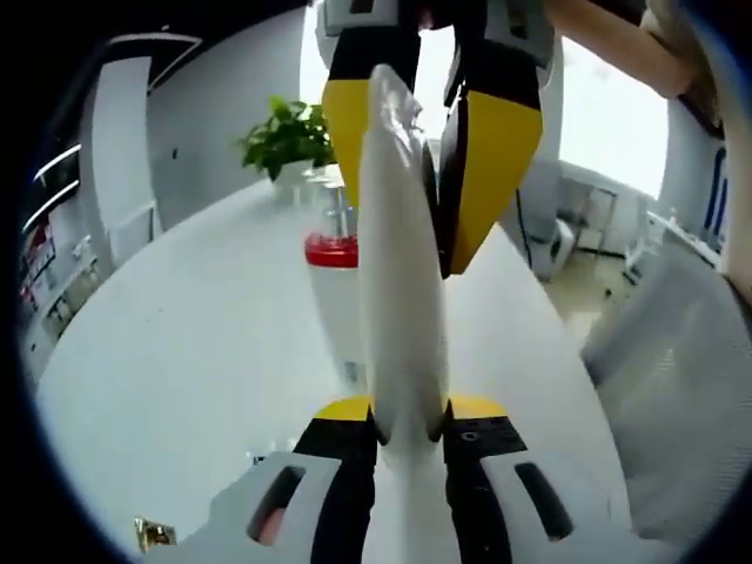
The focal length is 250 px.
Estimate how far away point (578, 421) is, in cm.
15.6
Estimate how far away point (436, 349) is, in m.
0.061
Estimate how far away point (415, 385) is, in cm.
6.3
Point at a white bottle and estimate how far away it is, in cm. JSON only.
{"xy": [335, 288], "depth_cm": 13.0}
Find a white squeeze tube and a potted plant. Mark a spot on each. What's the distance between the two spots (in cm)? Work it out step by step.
White squeeze tube: at (400, 270), depth: about 5.2 cm
Potted plant: at (288, 135), depth: about 63.0 cm
Offset across the image: about 60.6 cm
Depth offset = 63.0 - 5.2 = 57.8 cm
Total distance = sqrt(offset across the image^2 + depth offset^2) = sqrt(60.6^2 + 57.8^2) = 83.7 cm
